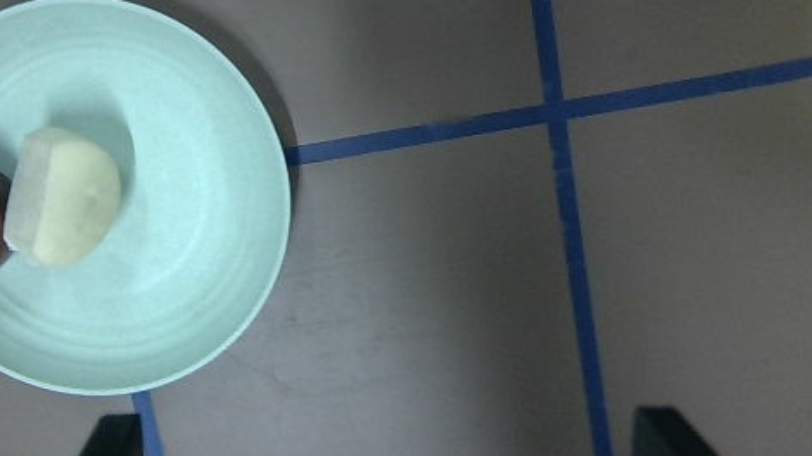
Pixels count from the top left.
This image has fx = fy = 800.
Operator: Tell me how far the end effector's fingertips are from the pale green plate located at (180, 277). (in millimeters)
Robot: 279
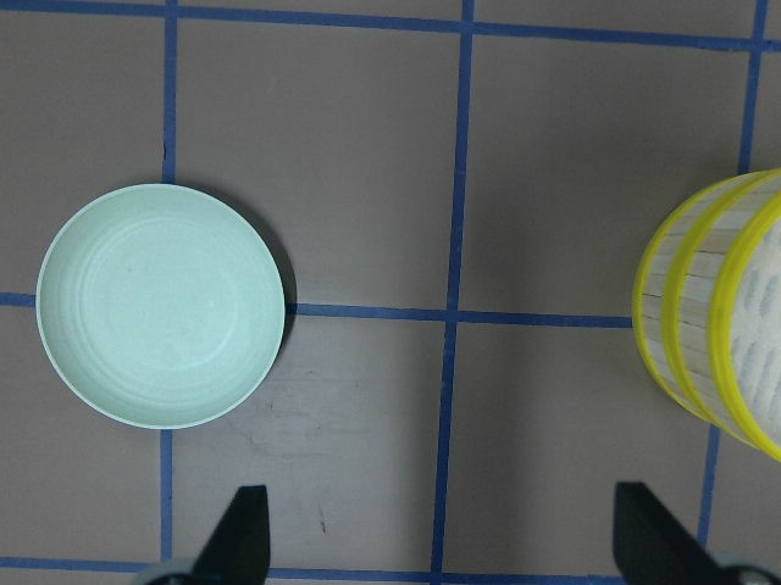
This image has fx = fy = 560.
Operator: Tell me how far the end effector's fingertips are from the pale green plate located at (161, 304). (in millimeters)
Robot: 388
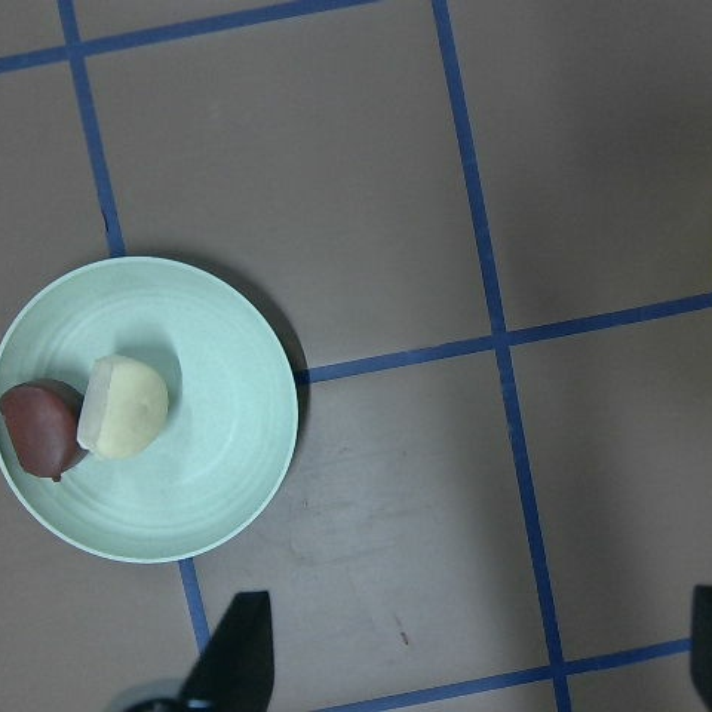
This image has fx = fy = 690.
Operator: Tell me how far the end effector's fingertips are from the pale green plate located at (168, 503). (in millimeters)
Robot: 370
